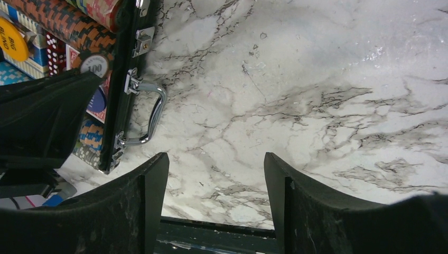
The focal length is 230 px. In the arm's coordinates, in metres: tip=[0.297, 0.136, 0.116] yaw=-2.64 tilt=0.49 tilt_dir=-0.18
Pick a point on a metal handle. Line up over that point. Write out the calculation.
Metal handle: at (143, 87)
Where the gripper would land: (259, 94)
Error right in the picture ≈ -0.120 m
Error up in the picture ≈ 0.002 m
Picture right, in the arm's axes = (cos(yaw), sin(yaw)) = (cos(-2.64), sin(-2.64)) = (-0.877, -0.481)
Picture up, in the arm's axes = (-sin(yaw), cos(yaw)) = (0.481, -0.877)
Move = error right × picture right + error up × picture up = -0.120 × (-0.877, -0.481) + 0.002 × (0.481, -0.877) = (0.106, 0.056) m
Goal = tip + move = (0.297, 0.136) + (0.106, 0.056) = (0.403, 0.192) m
Length of the move = √(0.106² + 0.056²) = 0.120 m
Lined up before the move (within 0.02 m)? 0.120 ≥ 0.02, so no
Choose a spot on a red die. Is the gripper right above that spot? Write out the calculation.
Red die: at (56, 57)
Where the gripper would land: (259, 94)
Error right in the picture ≈ -0.237 m
Error up in the picture ≈ 0.025 m
Picture right, in the arm's axes = (cos(yaw), sin(yaw)) = (cos(-2.64), sin(-2.64)) = (-0.877, -0.481)
Picture up, in the arm's axes = (-sin(yaw), cos(yaw)) = (0.481, -0.877)
Move = error right × picture right + error up × picture up = -0.237 × (-0.877, -0.481) + 0.025 × (0.481, -0.877) = (0.220, 0.092) m
Goal = tip + move = (0.297, 0.136) + (0.220, 0.092) = (0.517, 0.228) m
Length of the move = √(0.220² + 0.092²) = 0.238 m
Lined up (within 0.02 m)? 0.238 ≥ 0.02, so no
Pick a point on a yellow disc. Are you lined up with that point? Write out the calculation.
Yellow disc: at (13, 43)
Where the gripper would land: (259, 94)
Error right in the picture ≈ -0.279 m
Error up in the picture ≈ 0.041 m
Picture right, in the arm's axes = (cos(yaw), sin(yaw)) = (cos(-2.64), sin(-2.64)) = (-0.877, -0.481)
Picture up, in the arm's axes = (-sin(yaw), cos(yaw)) = (0.481, -0.877)
Move = error right × picture right + error up × picture up = -0.279 × (-0.877, -0.481) + 0.041 × (0.481, -0.877) = (0.264, 0.098) m
Goal = tip + move = (0.297, 0.136) + (0.264, 0.098) = (0.561, 0.234) m
Length of the move = √(0.264² + 0.098²) = 0.282 m
Lined up (within 0.02 m)? 0.282 ≥ 0.02, so no
